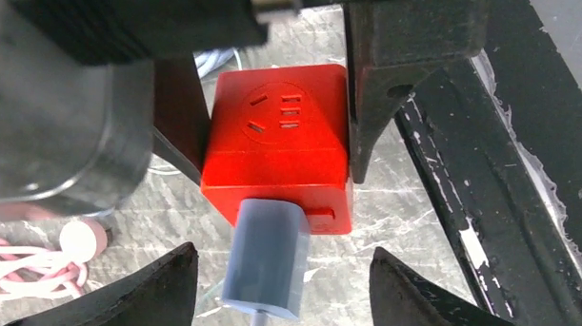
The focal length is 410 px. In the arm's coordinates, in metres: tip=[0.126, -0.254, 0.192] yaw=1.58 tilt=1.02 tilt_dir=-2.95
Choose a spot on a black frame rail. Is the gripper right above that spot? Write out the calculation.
Black frame rail: pixel (508, 220)
Spot straight below the gripper: (291, 251)
Gap right in the image ≈ 0.109 m
Gap up in the image ≈ 0.022 m
Image right, in the arm's axes = (cos(yaw), sin(yaw)) = (cos(1.58), sin(1.58)) = (-0.009, 1.000)
Image up, in the arm's axes = (-sin(yaw), cos(yaw)) = (-1.000, -0.009)
Move = gap right · image right + gap up · image up = 0.109 · (-0.009, 1.000) + 0.022 · (-1.000, -0.009) = (-0.023, 0.109) m
Goal = tip + move = (0.126, -0.254) + (-0.023, 0.109) = (0.103, -0.145) m
Distance to move = √((-0.023)² + 0.109²) = 0.111 m
Lined up (within 0.02 m)? 0.111 ≥ 0.02, so no
